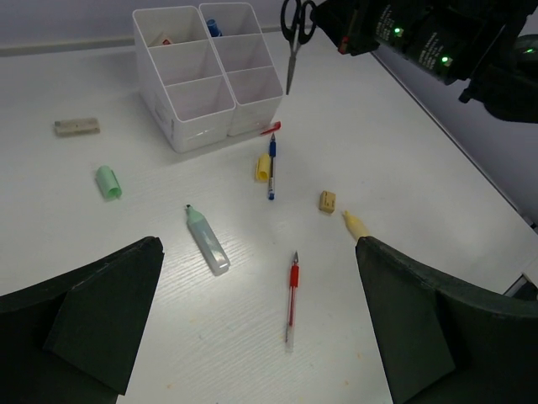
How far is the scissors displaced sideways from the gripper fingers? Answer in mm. Seen from the wrist camera, the scissors is offset from the fingertips by 42 mm to the right.
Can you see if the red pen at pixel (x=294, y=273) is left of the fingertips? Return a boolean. false
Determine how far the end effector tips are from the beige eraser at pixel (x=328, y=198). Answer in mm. Distance from the claw tips to the beige eraser at pixel (x=328, y=198) is estimated at 391 mm.
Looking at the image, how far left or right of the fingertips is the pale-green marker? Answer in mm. Lining my fingers up with the pale-green marker takes a sideways move of 70 mm to the left.
